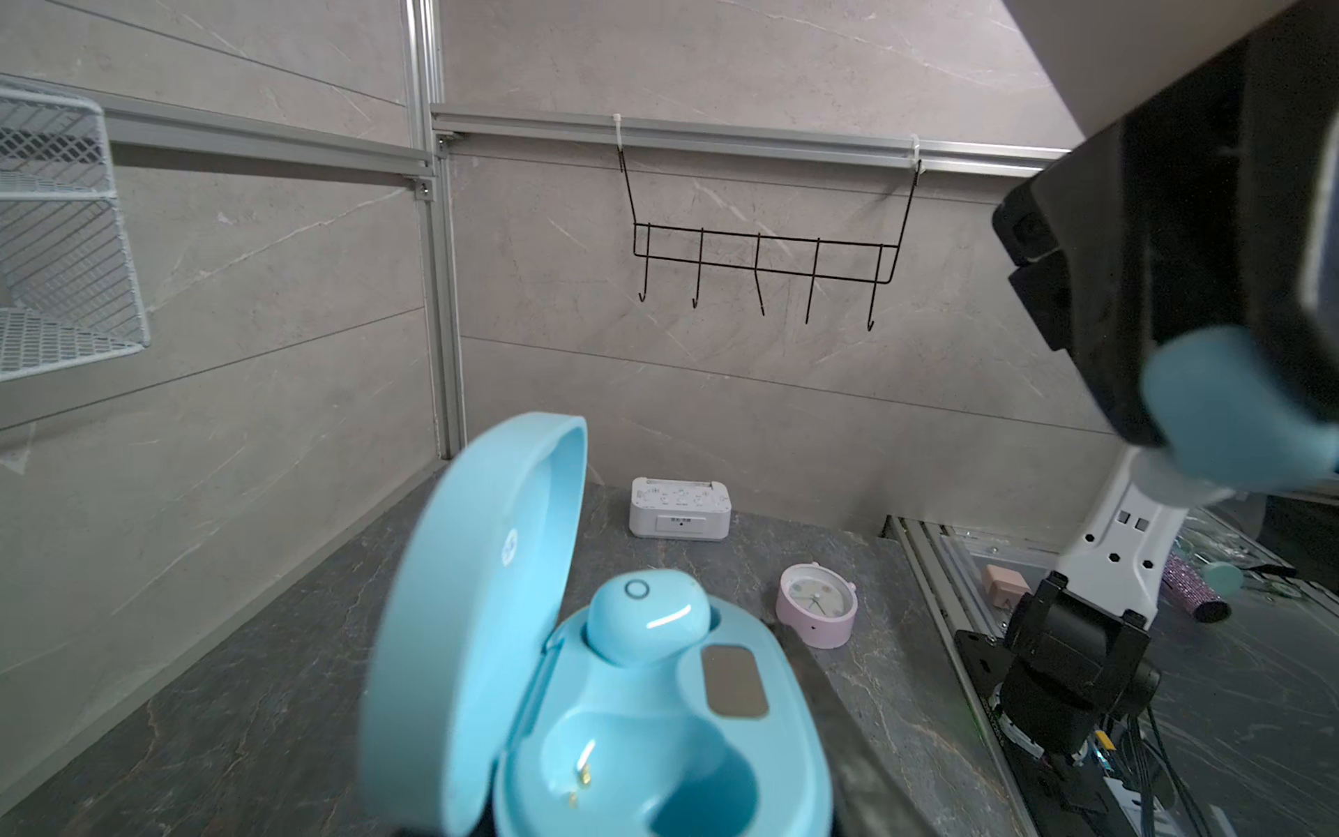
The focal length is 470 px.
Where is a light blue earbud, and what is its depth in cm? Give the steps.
Location: (648, 617)
Edges: (587, 629), (707, 602)
Apparent span = sqrt((707 - 587)^2 + (629 - 602)^2) = 123 px
Actual span ≈ 2.1 cm
Distance from the camera = focal length * actual span / apparent span = 470 * 2.1 / 123 = 8.0 cm
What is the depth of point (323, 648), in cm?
44.3
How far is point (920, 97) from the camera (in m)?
0.568
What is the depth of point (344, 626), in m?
0.468
